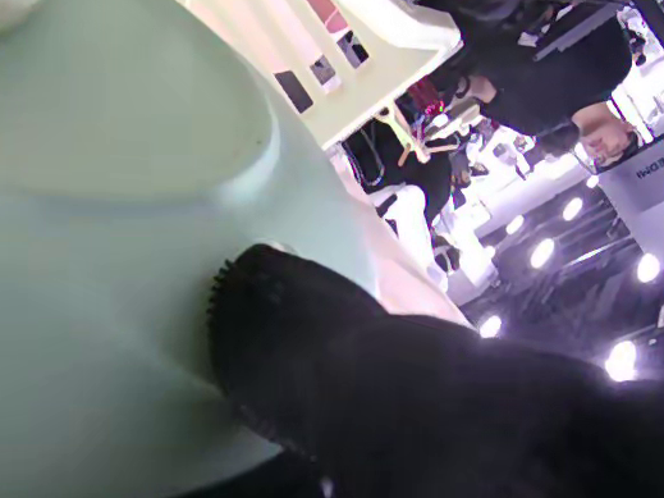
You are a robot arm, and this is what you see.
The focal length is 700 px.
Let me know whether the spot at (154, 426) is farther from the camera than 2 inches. yes
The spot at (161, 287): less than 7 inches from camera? yes
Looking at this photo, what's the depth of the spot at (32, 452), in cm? about 7.9 centimetres
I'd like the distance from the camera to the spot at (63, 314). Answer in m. about 0.086 metres
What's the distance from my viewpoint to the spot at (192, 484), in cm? about 9.2 centimetres
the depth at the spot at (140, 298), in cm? about 9.4 centimetres
